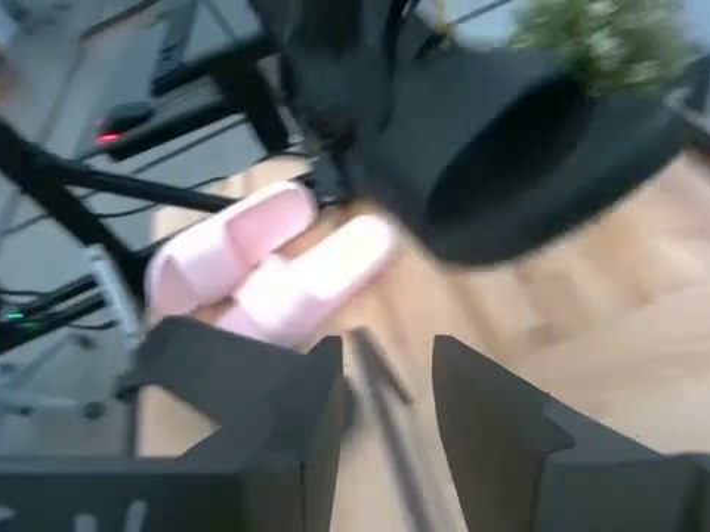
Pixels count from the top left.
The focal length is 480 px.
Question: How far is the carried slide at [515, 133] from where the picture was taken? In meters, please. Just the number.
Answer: 0.206

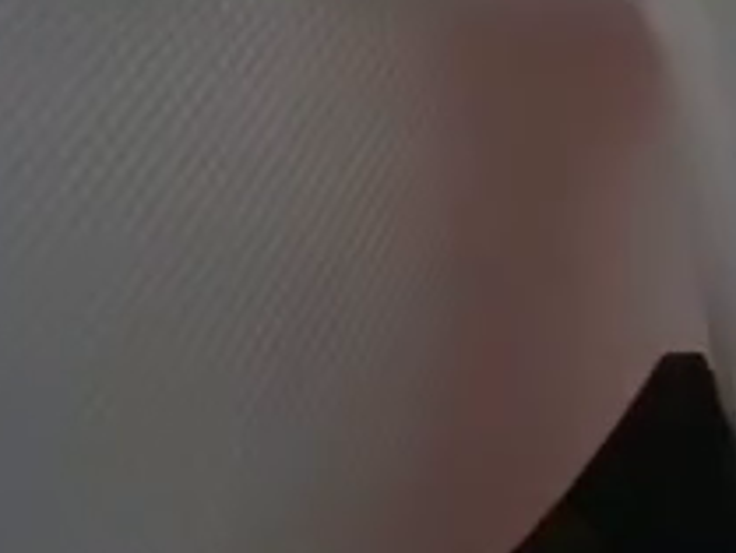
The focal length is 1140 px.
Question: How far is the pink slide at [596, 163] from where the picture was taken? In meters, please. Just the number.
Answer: 0.163

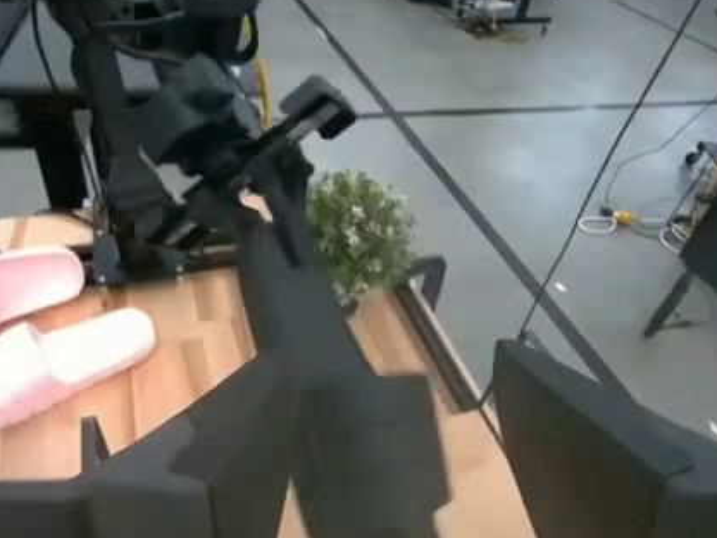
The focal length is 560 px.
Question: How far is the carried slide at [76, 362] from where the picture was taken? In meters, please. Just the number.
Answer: 0.661

